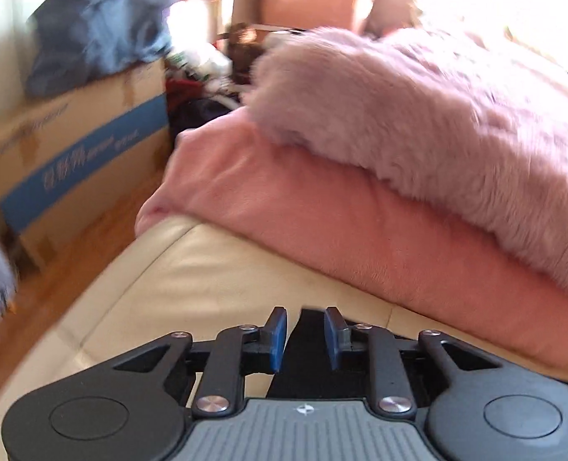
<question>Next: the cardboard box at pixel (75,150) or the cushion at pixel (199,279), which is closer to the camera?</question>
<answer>the cushion</answer>
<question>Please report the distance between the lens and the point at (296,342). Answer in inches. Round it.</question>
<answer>8 inches</answer>
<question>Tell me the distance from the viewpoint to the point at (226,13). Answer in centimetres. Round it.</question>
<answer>103 centimetres</answer>
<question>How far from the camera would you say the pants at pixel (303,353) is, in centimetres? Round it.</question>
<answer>20 centimetres</answer>
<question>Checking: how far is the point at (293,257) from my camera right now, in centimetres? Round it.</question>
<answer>27 centimetres</answer>
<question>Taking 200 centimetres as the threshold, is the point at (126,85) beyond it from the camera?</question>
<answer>no</answer>
